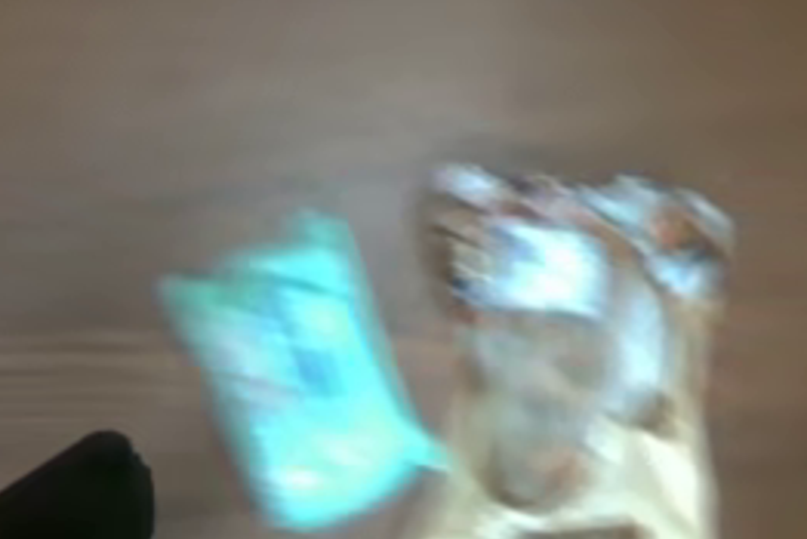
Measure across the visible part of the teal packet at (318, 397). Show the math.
Physical span ≈ 13.0 cm
Opposite edges: (249, 251), (371, 507)
Span in the image = √((371 - 249)² + (507 - 251)²) = 284 px
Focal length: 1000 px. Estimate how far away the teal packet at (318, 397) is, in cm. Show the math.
Depth = focal length × physical span / span in the image = 1000 × 13.0 / 284 = 45.8 cm
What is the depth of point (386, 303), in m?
0.49
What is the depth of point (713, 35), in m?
0.58
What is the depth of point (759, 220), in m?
0.57
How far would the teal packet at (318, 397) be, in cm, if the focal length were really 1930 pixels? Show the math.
Depth = focal length × physical span / span in the image = 1930 × 13.0 / 284 = 88.3 cm
